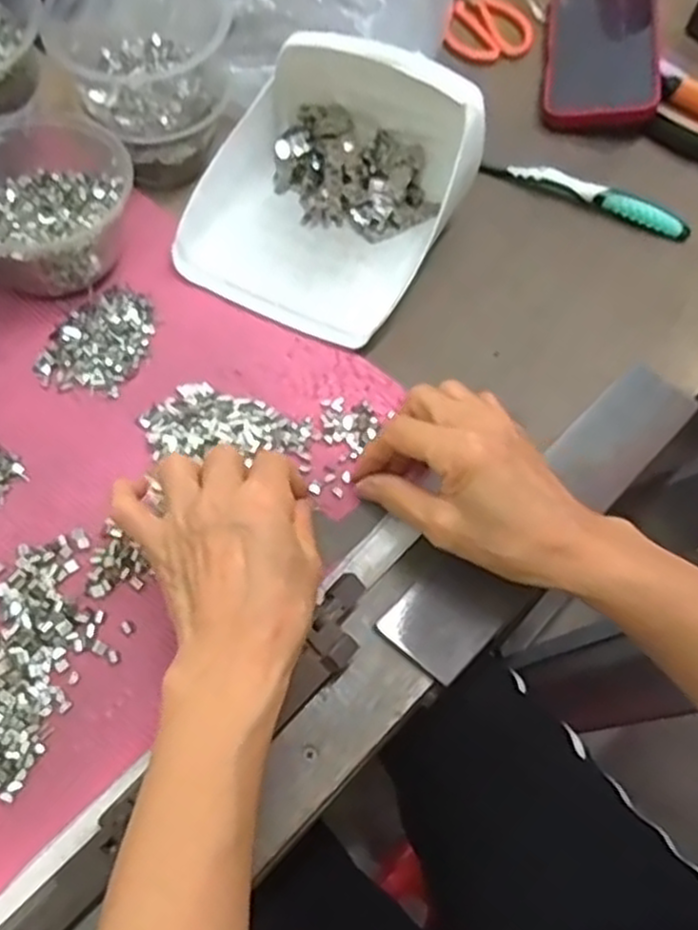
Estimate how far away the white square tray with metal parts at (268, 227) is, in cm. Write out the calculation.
Opposite edges: (416, 53), (257, 315)
Real size ≈ 19.3 cm
Size in the image = √((416 − 257)² + (315 − 53)²) = 306 px
Focal length ≈ 750 px
Depth = focal length × real size ÷ size in the image = 750 × 19.3 ÷ 306 = 47.3 cm
